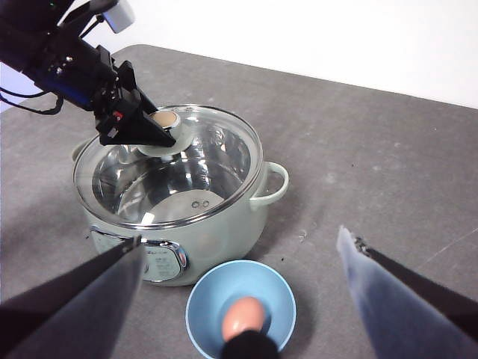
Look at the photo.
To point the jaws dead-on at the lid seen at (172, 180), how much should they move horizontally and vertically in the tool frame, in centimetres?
11.1 centimetres to the left and 12.0 centimetres down
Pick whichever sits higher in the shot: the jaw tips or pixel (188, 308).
The jaw tips
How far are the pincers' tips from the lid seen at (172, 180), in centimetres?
Approximately 40.6 centimetres
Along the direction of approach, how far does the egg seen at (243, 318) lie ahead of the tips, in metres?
Approximately 0.180 metres
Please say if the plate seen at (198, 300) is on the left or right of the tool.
Left
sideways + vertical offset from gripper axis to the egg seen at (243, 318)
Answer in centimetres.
0.2 centimetres to the left and 21.0 centimetres down
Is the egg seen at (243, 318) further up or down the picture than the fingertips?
Down
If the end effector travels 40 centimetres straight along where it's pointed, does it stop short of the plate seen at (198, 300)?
No
